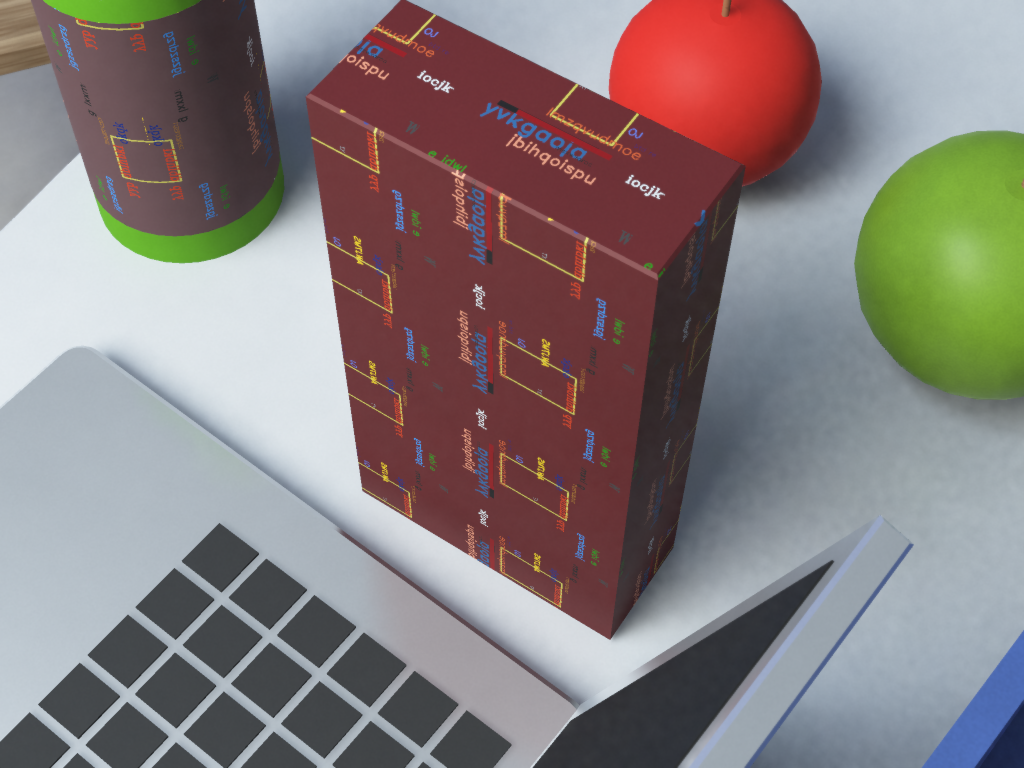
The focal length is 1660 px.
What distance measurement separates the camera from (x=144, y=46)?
1.563ft

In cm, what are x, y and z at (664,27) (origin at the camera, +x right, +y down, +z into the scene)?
(5.0, -11.6, 53.9)

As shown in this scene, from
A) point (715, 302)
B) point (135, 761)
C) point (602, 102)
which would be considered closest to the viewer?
point (602, 102)

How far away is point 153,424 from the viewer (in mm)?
514

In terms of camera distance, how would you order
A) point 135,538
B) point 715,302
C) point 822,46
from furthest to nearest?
point 822,46 > point 135,538 > point 715,302

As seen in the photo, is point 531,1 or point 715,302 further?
point 531,1

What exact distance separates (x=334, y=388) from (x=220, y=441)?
4.3 cm

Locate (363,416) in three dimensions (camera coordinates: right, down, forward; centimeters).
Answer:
(-4.2, 0.9, 47.2)

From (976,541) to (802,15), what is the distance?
0.741 ft

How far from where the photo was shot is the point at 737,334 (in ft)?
1.798

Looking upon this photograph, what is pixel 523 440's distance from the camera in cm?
42.5

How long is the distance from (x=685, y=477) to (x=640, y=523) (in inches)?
1.17

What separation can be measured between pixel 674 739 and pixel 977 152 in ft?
0.855

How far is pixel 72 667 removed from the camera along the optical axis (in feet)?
1.541

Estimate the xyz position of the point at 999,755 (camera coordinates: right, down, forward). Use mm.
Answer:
(112, 86, 381)

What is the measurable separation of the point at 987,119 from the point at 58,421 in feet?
1.122

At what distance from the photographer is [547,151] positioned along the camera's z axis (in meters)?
0.356

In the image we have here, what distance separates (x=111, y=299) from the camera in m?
0.554

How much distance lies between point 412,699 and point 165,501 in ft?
0.326

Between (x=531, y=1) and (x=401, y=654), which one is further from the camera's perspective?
(x=531, y=1)

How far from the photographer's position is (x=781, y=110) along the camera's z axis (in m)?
0.536

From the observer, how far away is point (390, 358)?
1.428 feet
